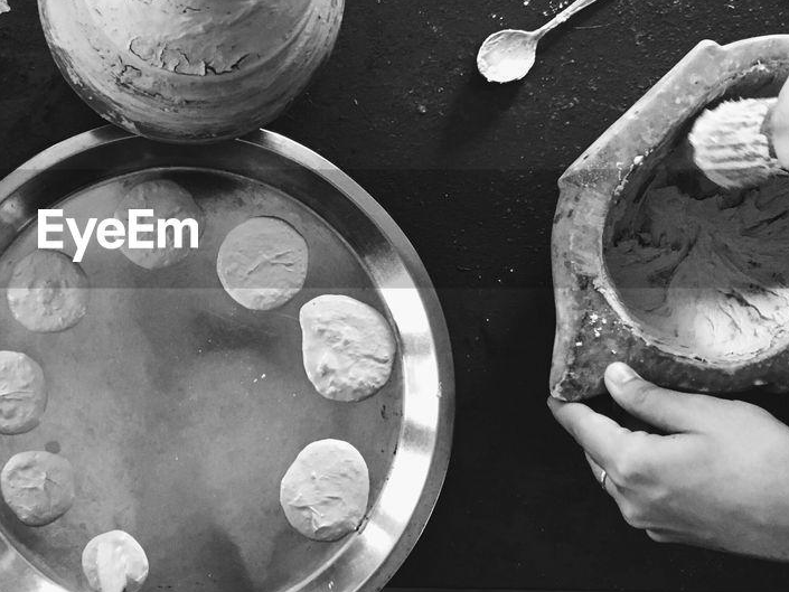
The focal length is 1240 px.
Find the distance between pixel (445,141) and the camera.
about 803 mm
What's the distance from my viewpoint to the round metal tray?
about 806 mm
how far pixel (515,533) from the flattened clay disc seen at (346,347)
about 164 mm
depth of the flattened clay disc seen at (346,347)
about 796 mm
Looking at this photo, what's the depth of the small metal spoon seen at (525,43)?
about 795 mm
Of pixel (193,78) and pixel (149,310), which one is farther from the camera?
pixel (149,310)
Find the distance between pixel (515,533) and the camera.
about 804 mm
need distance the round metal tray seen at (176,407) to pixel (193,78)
about 265 mm
